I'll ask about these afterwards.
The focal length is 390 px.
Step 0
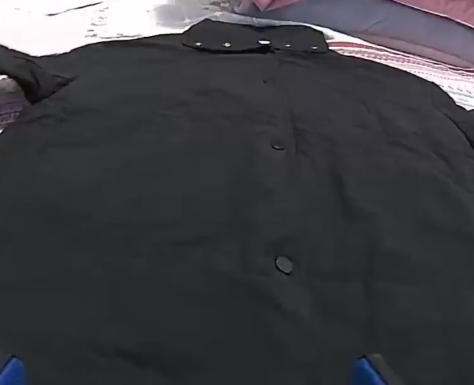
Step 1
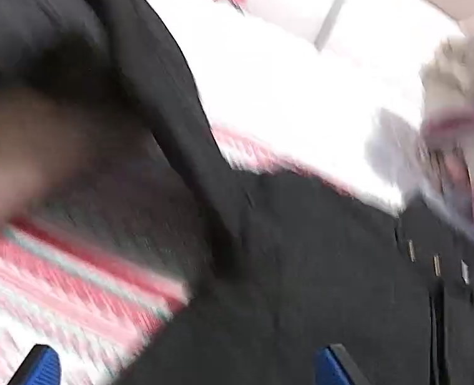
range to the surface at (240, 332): 249 mm.
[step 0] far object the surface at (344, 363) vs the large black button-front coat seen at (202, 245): The large black button-front coat seen at (202, 245).
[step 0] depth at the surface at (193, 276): 270 mm.
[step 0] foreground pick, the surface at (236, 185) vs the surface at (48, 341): The surface at (48, 341).
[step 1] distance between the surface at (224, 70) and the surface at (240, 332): 530 mm.
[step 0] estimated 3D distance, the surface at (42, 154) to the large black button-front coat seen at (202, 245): 198 mm.
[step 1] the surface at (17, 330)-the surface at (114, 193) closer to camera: The surface at (17, 330).
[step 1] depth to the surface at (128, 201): 318 mm.
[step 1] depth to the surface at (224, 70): 674 mm.
